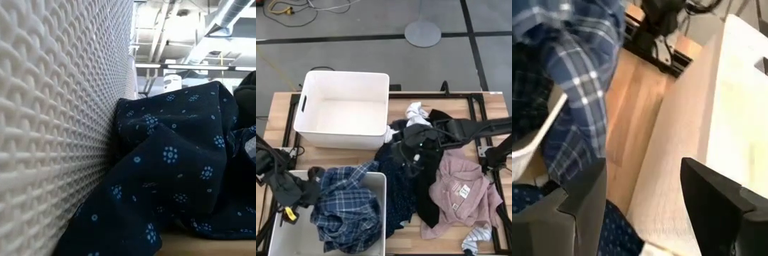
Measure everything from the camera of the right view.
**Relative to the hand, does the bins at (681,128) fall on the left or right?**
right

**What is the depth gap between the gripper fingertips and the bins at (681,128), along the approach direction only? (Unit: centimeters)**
21.0

